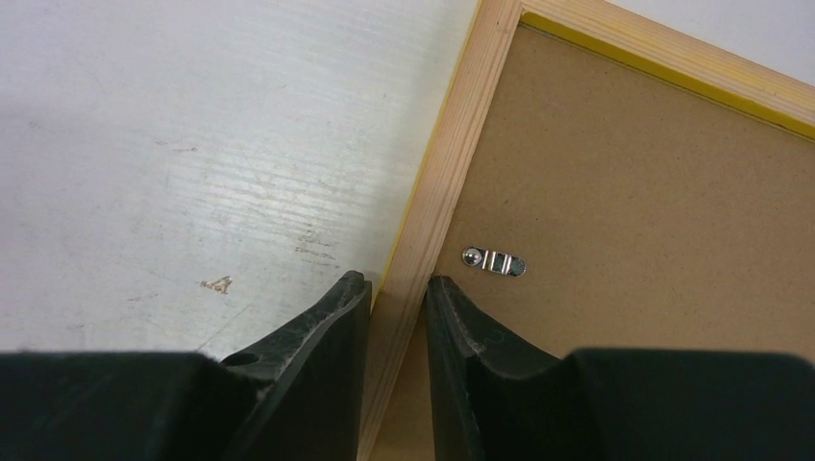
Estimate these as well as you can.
- Which way should the end effector shift to line up with the small metal clip at [493, 261], left or right?
- Right
